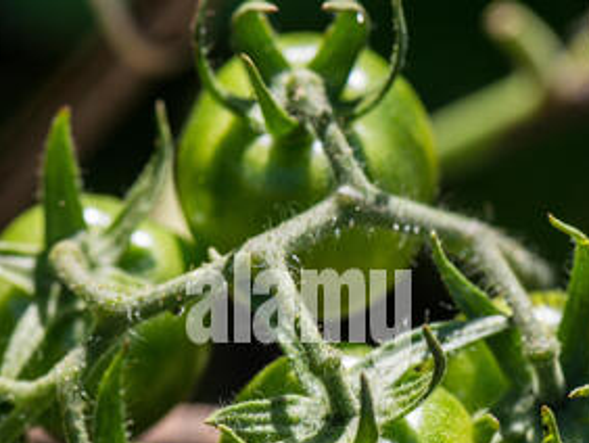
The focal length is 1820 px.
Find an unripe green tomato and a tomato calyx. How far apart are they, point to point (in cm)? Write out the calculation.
Unripe green tomato: pixel (301, 170), depth ≈ 23.0 cm
Tomato calyx: pixel (374, 404), depth ≈ 20.4 cm
Gap across the image ≈ 3.0 cm
Depth gap = 23.0 - 20.4 = 2.6 cm
Straight-line distance = √(gap across the image² + depth gap²) = √(3.0² + 2.6²) = 4.0 cm
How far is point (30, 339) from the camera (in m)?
0.227
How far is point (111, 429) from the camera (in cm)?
21.6
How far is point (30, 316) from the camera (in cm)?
22.9
